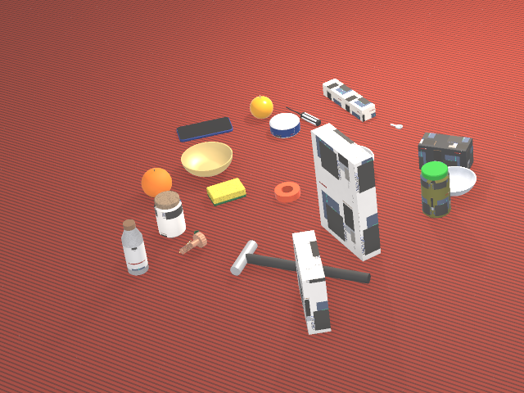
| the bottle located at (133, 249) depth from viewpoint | 345 centimeters |
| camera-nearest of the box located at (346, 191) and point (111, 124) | the box located at (346, 191) |
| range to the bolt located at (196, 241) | 354 centimeters |
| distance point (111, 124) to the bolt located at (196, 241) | 70 centimeters |
